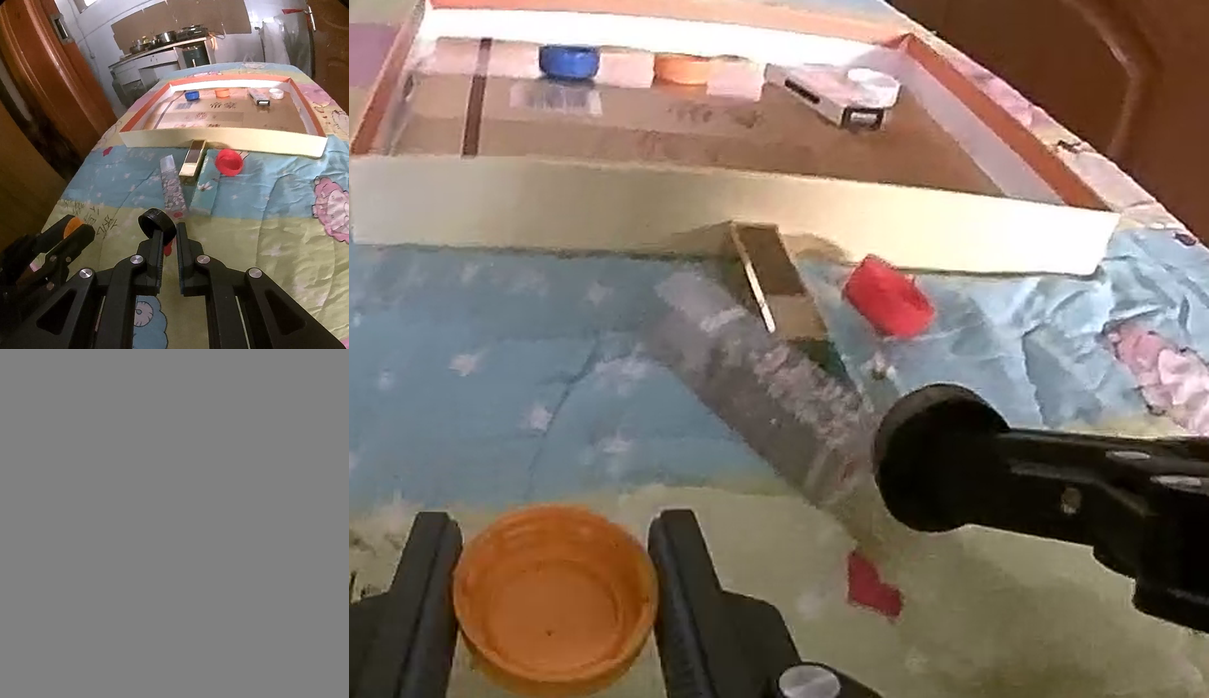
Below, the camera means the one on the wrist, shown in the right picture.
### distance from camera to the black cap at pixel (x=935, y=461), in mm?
162

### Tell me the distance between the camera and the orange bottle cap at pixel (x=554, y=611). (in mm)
109

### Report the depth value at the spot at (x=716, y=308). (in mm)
223

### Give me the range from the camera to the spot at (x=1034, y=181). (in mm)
368

